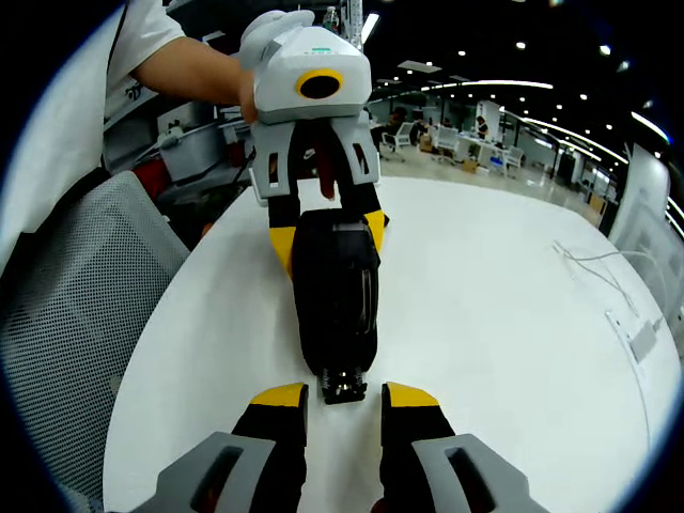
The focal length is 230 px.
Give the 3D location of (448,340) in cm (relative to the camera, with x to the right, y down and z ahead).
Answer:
(7.8, 5.2, 15.4)

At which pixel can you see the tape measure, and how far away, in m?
[335, 290], 0.117 m

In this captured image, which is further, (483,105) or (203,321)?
(483,105)

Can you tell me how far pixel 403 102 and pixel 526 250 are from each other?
222.56 inches

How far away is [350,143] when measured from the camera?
0.151m

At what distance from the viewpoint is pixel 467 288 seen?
19.7 centimetres

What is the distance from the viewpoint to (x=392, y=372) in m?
0.139

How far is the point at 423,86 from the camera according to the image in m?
3.737

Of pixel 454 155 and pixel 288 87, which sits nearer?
pixel 288 87

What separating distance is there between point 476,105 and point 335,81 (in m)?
5.908

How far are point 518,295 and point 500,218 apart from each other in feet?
0.685

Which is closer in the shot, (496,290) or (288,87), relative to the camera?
(288,87)

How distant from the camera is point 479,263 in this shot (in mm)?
227

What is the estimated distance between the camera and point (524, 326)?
0.154 meters

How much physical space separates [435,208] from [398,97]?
5575 mm

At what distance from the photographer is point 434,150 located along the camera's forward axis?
3.769 meters

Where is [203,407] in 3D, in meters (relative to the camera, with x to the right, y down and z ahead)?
(-0.097, 0.094, 0.113)

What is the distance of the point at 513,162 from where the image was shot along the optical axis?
10.056 ft
